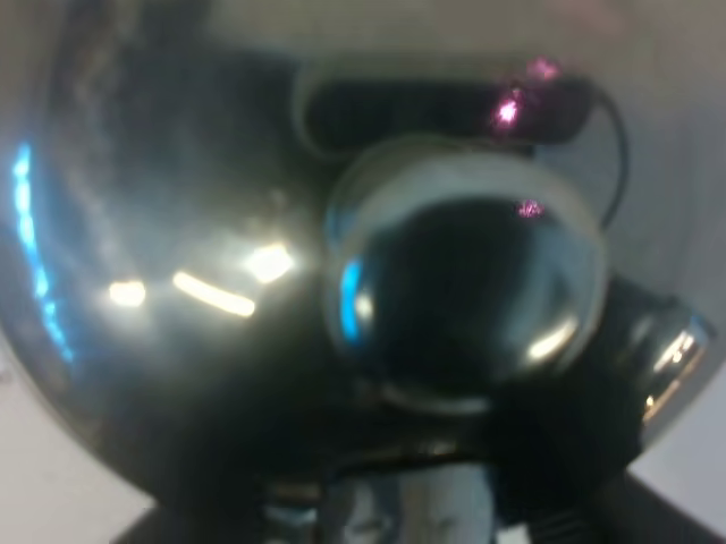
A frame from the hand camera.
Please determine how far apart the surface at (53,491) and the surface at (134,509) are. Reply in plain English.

Roughly 0.021 m.

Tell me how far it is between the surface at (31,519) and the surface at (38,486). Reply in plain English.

About 0.009 m apart.

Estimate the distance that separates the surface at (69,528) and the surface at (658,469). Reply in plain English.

Straight line: 0.157 m.

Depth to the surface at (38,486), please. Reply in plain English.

It's roughly 0.178 m from the lens.

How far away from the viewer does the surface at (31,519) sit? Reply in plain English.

That's 0.180 m.

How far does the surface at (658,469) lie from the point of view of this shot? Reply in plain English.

It's roughly 0.190 m from the lens.

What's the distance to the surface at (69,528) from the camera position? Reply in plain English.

About 0.180 m from the camera.

